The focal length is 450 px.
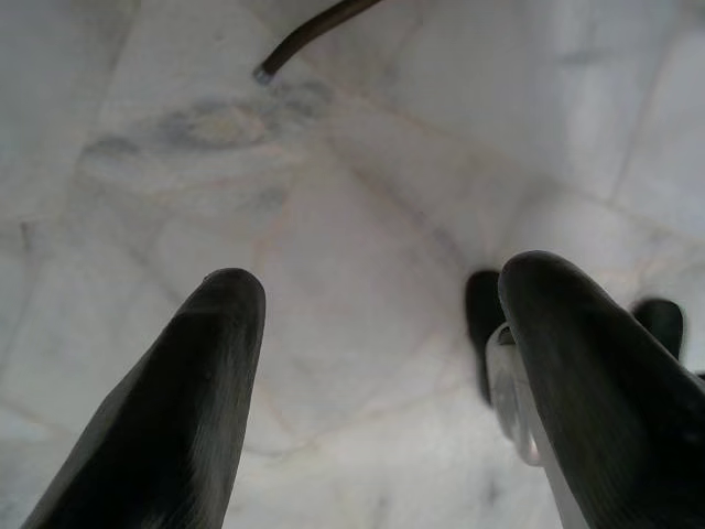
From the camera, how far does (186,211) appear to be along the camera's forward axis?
64.1cm

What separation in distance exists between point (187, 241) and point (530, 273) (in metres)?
0.62

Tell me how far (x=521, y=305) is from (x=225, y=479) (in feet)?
0.21

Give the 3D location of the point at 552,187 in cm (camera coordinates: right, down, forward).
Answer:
(26.9, -10.8, 61.4)

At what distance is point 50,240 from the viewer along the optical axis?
0.66 metres

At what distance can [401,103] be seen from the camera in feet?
2.05

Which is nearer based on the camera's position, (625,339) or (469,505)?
(625,339)

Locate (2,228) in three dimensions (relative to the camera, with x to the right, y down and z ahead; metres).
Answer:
(-0.533, -0.057, 0.670)

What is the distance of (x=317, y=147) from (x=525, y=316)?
574 millimetres

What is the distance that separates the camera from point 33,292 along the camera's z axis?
0.66 meters

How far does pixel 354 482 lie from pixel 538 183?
49.3 centimetres

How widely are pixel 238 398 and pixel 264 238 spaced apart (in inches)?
22.38

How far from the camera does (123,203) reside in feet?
2.13

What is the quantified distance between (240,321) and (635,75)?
721 millimetres

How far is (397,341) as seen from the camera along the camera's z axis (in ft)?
2.06

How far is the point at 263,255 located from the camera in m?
0.64

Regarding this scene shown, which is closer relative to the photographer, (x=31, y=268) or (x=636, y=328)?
(x=636, y=328)

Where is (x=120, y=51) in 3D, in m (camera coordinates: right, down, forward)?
(-0.350, -0.320, 0.659)

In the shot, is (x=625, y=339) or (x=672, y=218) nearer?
(x=625, y=339)

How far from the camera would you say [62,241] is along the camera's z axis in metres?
0.66

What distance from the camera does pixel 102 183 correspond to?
0.65 metres
